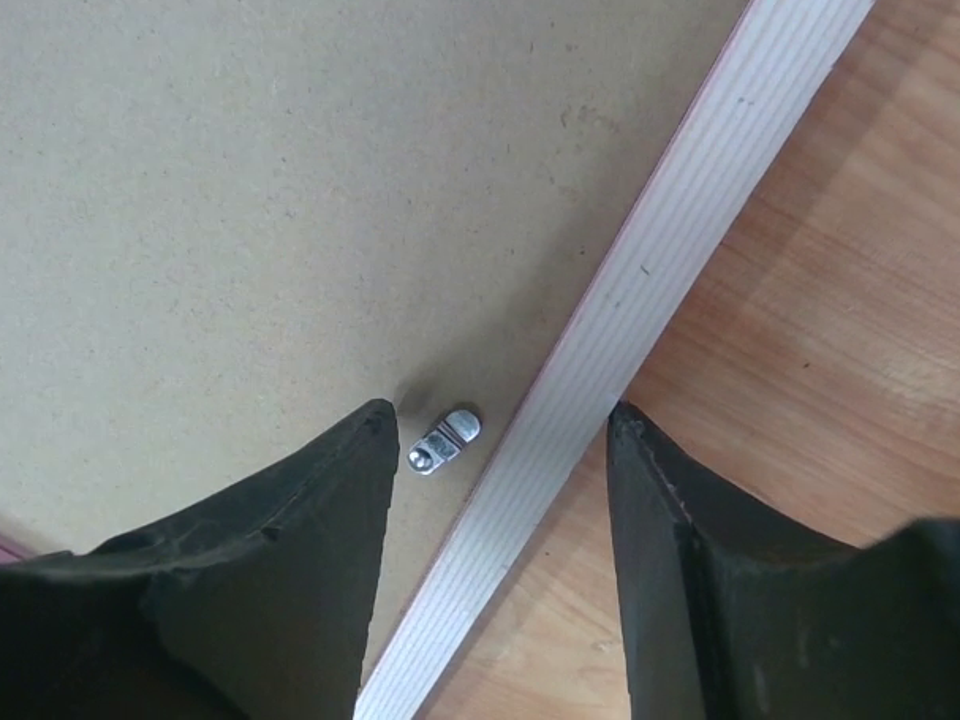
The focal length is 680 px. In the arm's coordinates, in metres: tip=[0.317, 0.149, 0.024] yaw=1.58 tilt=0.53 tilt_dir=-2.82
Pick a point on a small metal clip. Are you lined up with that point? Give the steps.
Small metal clip: pixel (435, 450)
Going straight down, the gripper lands at: (499, 403)
Error right in the image ~ -0.015 m
Error up in the image ~ -0.012 m
Image right, in the arm's axes = (cos(yaw), sin(yaw)) = (cos(1.58), sin(1.58)) = (-0.009, 1.000)
Image up, in the arm's axes = (-sin(yaw), cos(yaw)) = (-1.000, -0.009)
Move = error right * image right + error up * image up = -0.015 * (-0.009, 1.000) + (-0.012) * (-1.000, -0.009) = (0.012, -0.015) m
Target = tip + move = (0.317, 0.149) + (0.012, -0.015) = (0.329, 0.134) m
Distance to move = sqrt(0.012**2 + (-0.015)**2) = 0.019 m
Lined up (within 0.02 m)? 0.019 < 0.02, so yes
